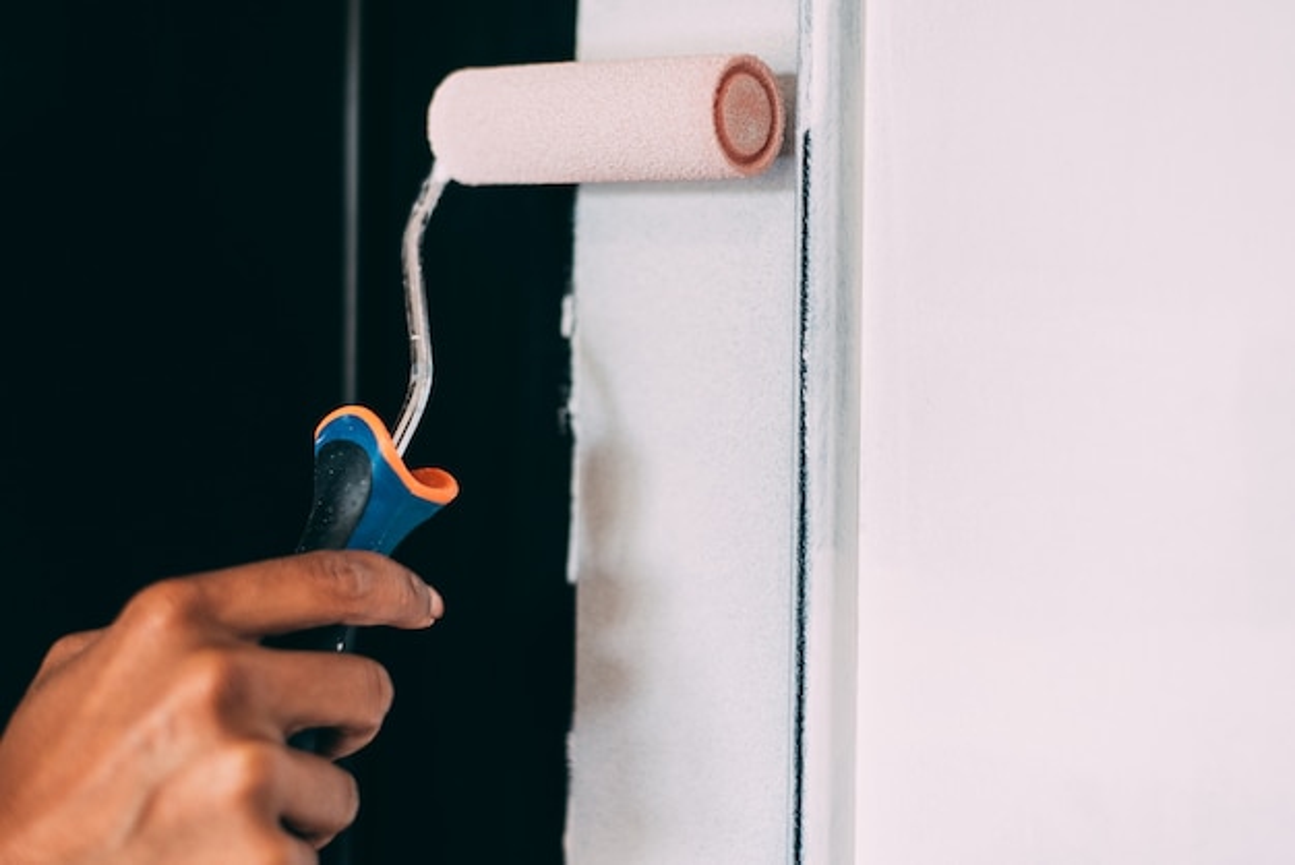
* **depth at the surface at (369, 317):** 79 centimetres
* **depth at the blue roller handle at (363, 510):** 68 centimetres
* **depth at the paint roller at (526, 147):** 74 centimetres
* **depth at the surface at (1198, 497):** 67 centimetres
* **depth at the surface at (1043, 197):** 69 centimetres
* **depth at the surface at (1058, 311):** 69 centimetres
